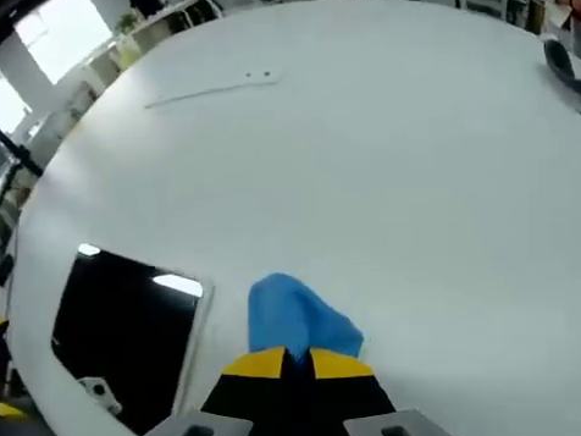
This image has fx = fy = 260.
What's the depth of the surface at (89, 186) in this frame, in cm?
Roughly 34.3 cm from the viewpoint.
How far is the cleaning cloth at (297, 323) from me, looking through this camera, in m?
It's 0.115 m away.
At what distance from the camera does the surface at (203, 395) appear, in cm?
The depth is 15.4 cm.
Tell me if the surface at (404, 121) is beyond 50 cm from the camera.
no
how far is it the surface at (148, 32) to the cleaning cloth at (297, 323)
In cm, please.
The distance is about 435.2 cm.
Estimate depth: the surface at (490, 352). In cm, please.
Estimated at 12.5 cm.
